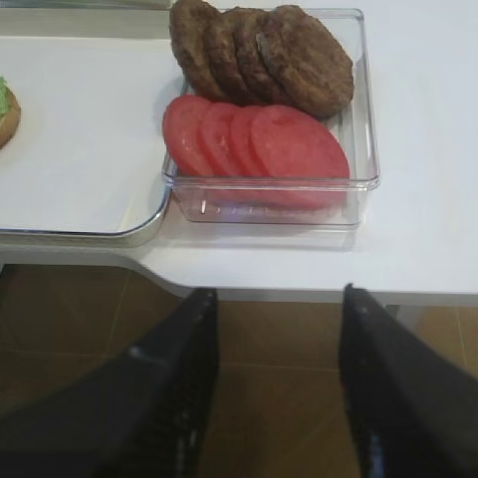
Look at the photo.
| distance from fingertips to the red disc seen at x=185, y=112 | 228 mm |
